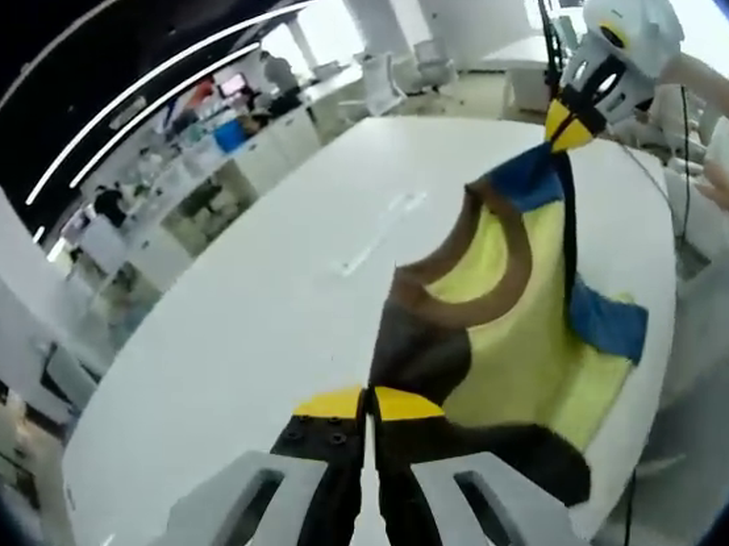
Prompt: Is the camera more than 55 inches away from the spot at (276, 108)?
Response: yes

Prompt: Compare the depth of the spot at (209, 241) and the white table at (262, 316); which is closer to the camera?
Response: the white table at (262, 316)

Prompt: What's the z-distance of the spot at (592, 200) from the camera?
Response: 16.4 inches

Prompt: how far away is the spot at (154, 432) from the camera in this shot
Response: 17.0 inches

